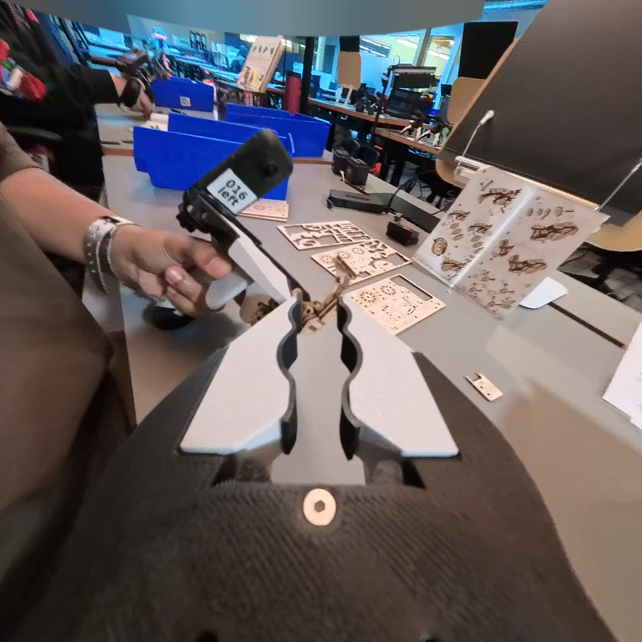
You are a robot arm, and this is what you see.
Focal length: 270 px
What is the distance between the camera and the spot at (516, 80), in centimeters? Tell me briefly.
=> From where the picture was taken, the spot at (516, 80) is about 40.5 centimeters away.
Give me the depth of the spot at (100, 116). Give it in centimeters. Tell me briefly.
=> The camera is separated from the spot at (100, 116) by 86.7 centimeters.
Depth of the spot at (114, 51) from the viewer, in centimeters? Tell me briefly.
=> Seen from the camera, the spot at (114, 51) lies at a depth of 329.4 centimeters.
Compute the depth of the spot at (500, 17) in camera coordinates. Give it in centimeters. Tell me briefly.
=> Along the camera's viewing axis, the spot at (500, 17) is 493.8 centimeters out.
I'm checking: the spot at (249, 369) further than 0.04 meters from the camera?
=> Yes.
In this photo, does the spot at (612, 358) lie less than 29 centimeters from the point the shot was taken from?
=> No.
